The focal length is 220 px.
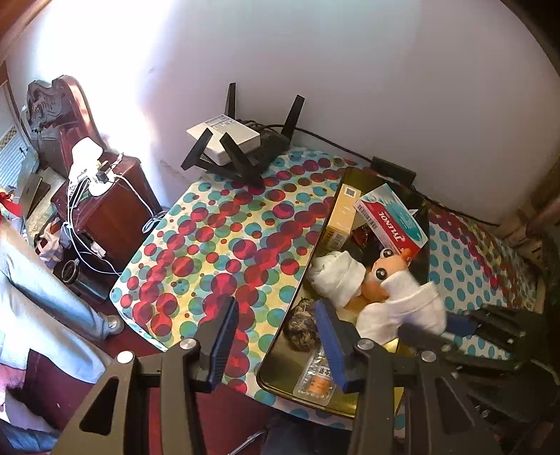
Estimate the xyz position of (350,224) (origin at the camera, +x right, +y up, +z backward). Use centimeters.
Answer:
(8.8, 0.4, -26.4)

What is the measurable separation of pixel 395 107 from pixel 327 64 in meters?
0.14

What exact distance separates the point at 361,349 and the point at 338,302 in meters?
0.17

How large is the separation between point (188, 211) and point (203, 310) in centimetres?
16.9

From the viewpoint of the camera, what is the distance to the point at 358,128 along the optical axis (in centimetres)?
38.2

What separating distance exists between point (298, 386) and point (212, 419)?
0.83 metres

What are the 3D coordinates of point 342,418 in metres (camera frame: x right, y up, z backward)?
(0.073, -0.216, -0.171)

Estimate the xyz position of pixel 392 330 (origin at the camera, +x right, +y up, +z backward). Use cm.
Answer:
(12.4, -11.1, -19.8)

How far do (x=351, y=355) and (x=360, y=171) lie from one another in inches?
12.43

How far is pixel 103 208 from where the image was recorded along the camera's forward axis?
2.116 feet

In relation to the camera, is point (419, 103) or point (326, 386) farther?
point (419, 103)

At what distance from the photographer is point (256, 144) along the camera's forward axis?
0.37 metres

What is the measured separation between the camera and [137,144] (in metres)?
0.69

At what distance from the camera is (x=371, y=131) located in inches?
14.73

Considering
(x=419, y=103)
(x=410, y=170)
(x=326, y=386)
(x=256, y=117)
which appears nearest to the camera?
(x=326, y=386)

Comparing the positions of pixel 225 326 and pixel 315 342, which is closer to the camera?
pixel 225 326

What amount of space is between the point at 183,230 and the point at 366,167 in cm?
36.9

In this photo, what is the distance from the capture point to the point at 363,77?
29.7 cm

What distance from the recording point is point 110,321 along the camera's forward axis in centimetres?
79.7

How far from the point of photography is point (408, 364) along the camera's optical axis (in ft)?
0.20

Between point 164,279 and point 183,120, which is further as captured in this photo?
point 183,120

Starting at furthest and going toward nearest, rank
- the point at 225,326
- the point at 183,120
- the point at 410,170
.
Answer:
1. the point at 183,120
2. the point at 410,170
3. the point at 225,326

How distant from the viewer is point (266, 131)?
417mm
